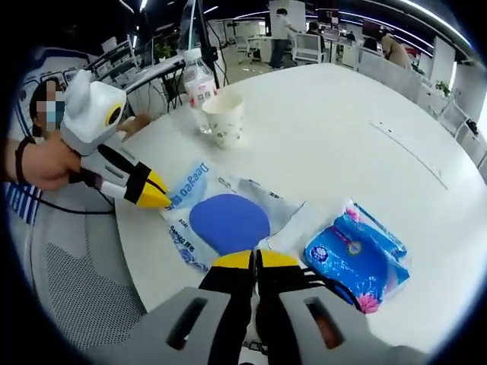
Input: To be centred horizontally in the shot, must the blue tissue pack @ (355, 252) move to the right or to the left?
A. left B. right
Output: A. left
Input: Would you say the paper cup is narrower than 13 cm?
A. Yes B. No
Output: A. Yes
Input: When the paper cup is moved over to the blue tissue pack, does it end up farther from the camera or closer to it?
A. farther B. closer
Output: B. closer
Input: Someone wants to drag the paper cup to the blue tissue pack. Do they drag it right or left in the picture?
A. left B. right
Output: B. right
Input: In the image, should the paper cup move up or down to reach the blue tissue pack?
A. up B. down
Output: B. down
